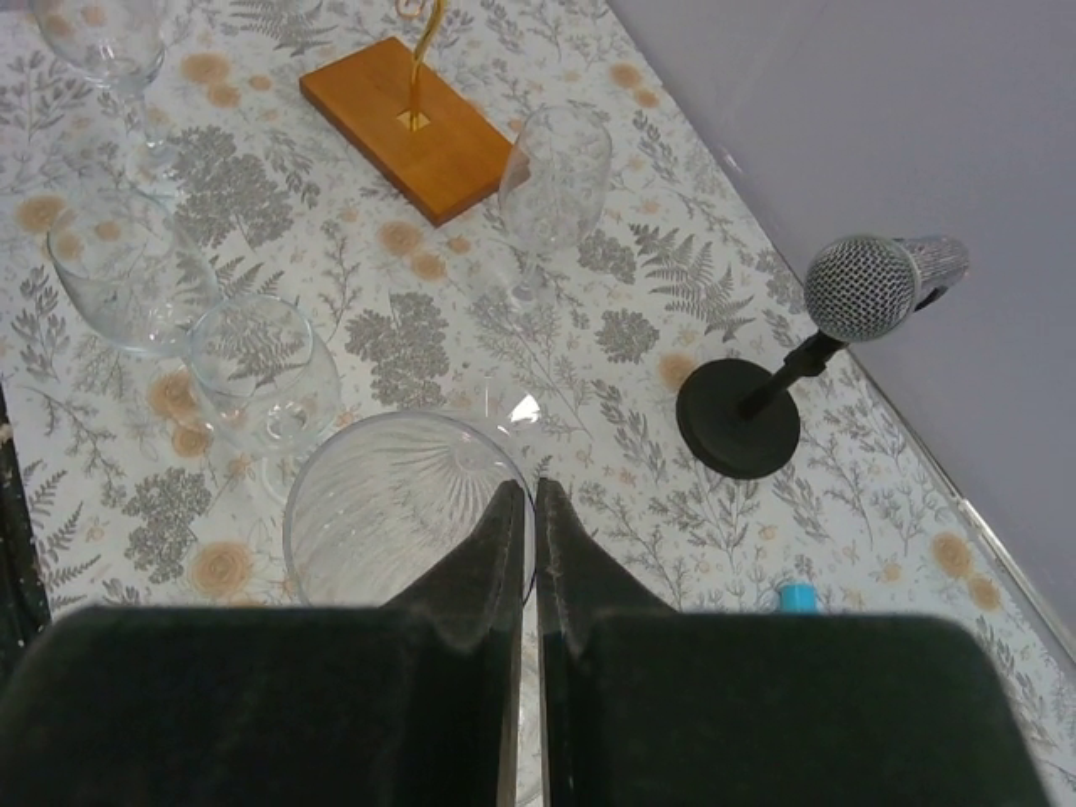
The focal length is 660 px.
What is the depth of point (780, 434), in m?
0.58
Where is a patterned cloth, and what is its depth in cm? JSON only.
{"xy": [152, 513], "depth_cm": 48.2}
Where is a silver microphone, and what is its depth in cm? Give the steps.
Position in the image: (865, 284)
Opposite edges: (887, 239), (887, 332)
Span in pixels = 332 - 239 = 93 px
Physical span ≈ 4.3 cm
Distance from the camera = focal length · physical span / span in pixels = 660 · 4.3 / 93 = 30.5 cm
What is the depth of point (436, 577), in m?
0.09
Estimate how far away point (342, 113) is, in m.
0.64
